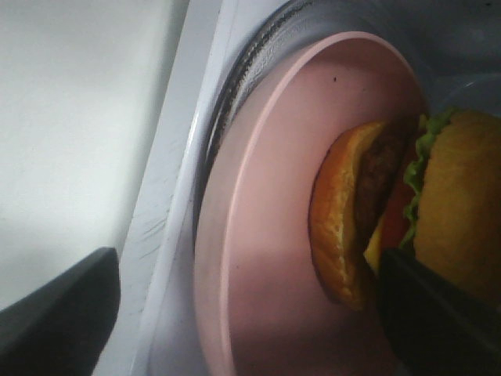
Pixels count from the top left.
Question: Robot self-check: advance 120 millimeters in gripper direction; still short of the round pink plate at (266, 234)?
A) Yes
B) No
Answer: B

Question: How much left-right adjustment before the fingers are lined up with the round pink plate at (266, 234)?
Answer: 9 millimeters to the right

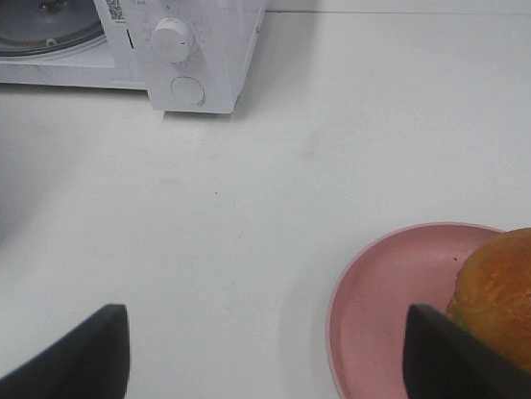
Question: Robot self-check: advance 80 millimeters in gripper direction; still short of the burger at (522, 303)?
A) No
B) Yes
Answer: B

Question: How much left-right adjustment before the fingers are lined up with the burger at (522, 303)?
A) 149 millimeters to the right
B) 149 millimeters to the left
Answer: A

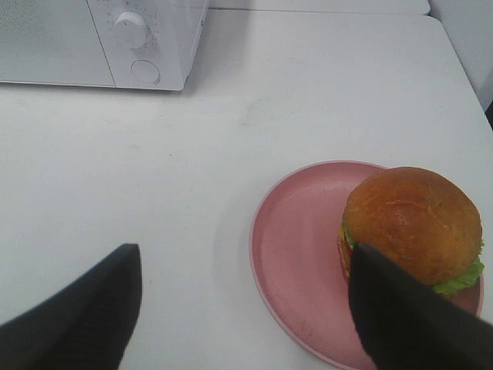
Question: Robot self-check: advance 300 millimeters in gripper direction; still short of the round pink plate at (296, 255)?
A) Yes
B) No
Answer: B

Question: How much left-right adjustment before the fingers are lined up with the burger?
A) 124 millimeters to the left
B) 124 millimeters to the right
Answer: B

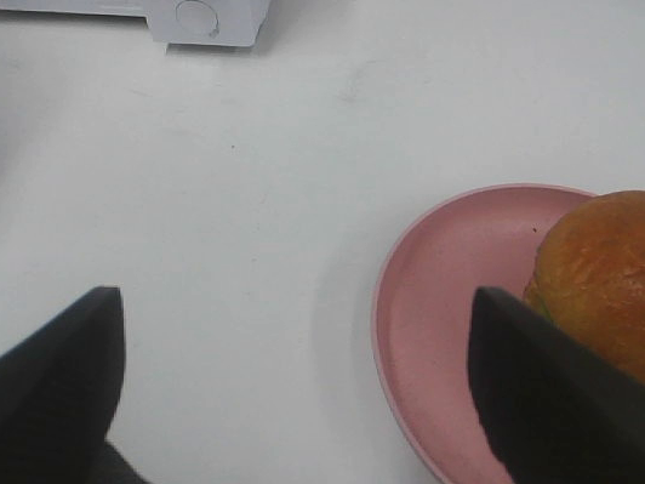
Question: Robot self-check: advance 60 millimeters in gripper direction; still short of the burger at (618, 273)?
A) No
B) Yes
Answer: B

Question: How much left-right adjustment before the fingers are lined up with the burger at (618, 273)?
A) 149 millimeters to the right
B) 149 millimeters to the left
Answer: A

